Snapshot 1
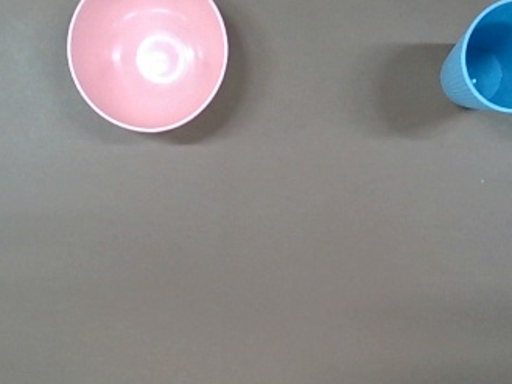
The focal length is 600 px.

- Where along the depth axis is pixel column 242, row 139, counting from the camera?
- 56.8 centimetres
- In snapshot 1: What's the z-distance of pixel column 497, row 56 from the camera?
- 55.1 centimetres
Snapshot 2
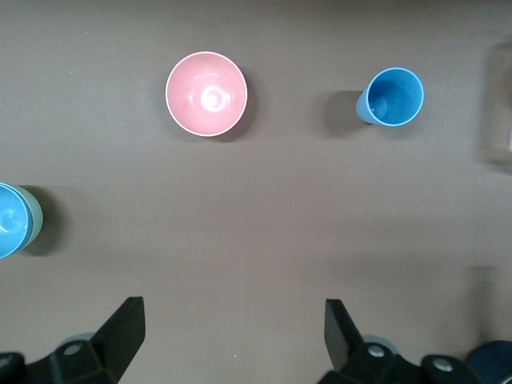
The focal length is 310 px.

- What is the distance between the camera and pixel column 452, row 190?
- 56.0 centimetres
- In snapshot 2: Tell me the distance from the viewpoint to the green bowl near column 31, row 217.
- 54.3 centimetres
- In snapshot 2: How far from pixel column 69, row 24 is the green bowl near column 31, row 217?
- 35.2 centimetres
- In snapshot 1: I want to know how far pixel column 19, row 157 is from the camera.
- 57.5 centimetres
